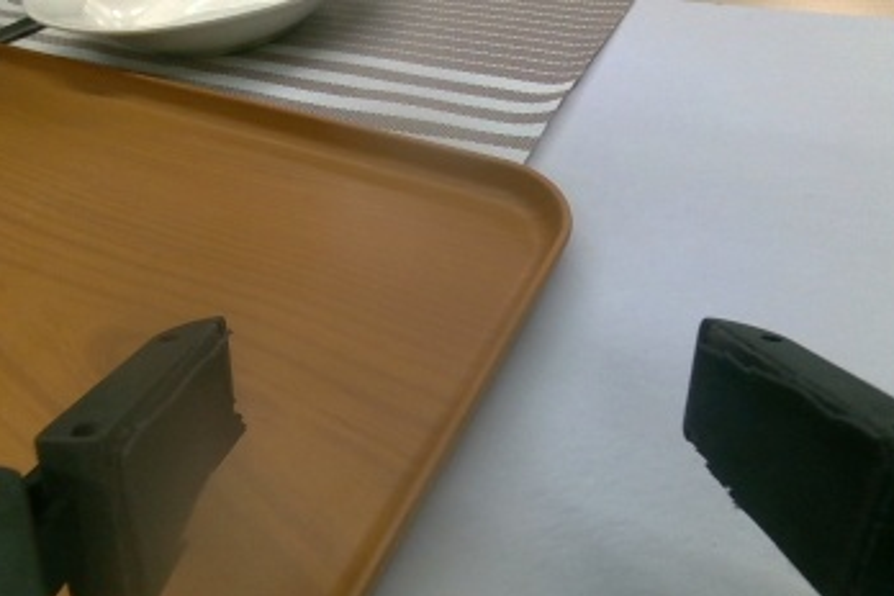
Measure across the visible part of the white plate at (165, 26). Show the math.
Physical span ≈ 11.8 cm
Opposite edges: (50, 26), (289, 26)
Span in pixels = 289 − 50 = 239 px
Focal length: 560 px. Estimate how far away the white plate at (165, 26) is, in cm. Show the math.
Distance from the camera = focal length × physical span ÷ span in pixels = 560 × 11.8 ÷ 239 = 27.6 cm
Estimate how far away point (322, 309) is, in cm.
17.3
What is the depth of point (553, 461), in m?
0.140
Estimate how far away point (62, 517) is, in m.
0.064
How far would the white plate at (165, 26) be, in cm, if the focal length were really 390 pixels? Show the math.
Distance from the camera = focal length × physical span ÷ span in pixels = 390 × 11.8 ÷ 239 = 19.3 cm
